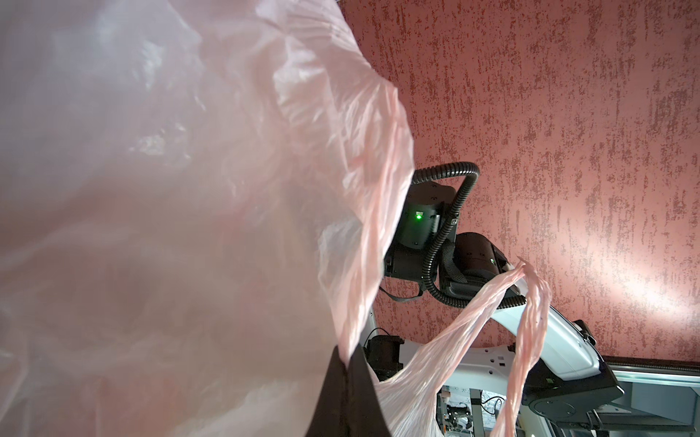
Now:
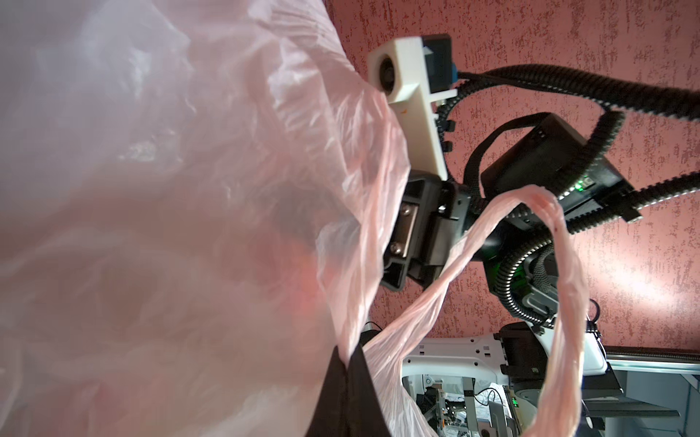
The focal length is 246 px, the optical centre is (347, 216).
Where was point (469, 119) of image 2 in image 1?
[481, 125]
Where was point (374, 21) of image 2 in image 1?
[386, 25]
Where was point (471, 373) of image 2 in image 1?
[484, 381]
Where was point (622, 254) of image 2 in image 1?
[636, 264]
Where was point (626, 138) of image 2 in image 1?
[642, 146]
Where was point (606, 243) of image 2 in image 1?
[620, 252]
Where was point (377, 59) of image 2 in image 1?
moved
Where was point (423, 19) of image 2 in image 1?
[437, 23]
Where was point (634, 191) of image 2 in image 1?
moved
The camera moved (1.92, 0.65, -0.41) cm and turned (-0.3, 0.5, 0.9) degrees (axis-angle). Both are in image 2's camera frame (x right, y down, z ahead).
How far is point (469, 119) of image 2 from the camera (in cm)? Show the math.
In image 1: (481, 125)
Lens distortion: small
With the camera's turn undone = (481, 125) rotated by (0.3, -0.5, -0.9) degrees = (477, 122)
Disparity in x = 477 - 469 = 8 px, too small to triangulate
Depth by eye ≈ 61.8 cm
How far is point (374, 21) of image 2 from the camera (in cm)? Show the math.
In image 1: (386, 25)
Lens distortion: small, but non-square pixels can throw off triangulation
Depth by eye ≈ 62.0 cm
